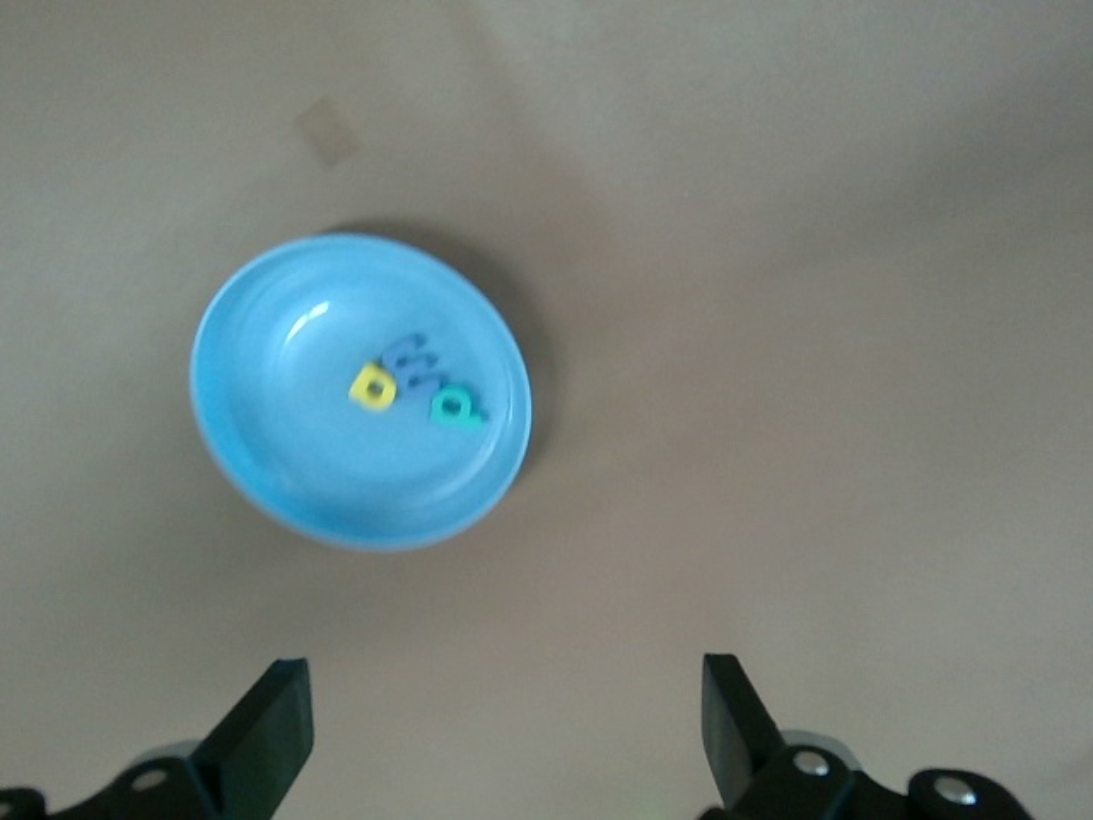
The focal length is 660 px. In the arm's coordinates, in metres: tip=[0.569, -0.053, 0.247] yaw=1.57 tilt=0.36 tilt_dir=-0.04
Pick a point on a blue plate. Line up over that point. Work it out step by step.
Blue plate: pixel (257, 480)
Where the gripper would land: (538, 336)
Gap right in the image ≈ -0.179 m
Gap up in the image ≈ -0.083 m
Image right, in the arm's axes = (cos(yaw), sin(yaw)) = (cos(1.57), sin(1.57)) = (0.001, 1.000)
Image up, in the arm's axes = (-sin(yaw), cos(yaw)) = (-1.000, 0.001)
Move = gap right × image right + gap up × image up = -0.179 × (0.001, 1.000) + (-0.083) × (-1.000, 0.001) = (0.083, -0.179) m
Target = tip + move = (0.569, -0.053) + (0.083, -0.179) = (0.652, -0.232) m
Length of the move = √(0.083² + (-0.179)²) = 0.197 m
Lined up before moving (within 0.02 m)? 0.197 ≥ 0.02, so no
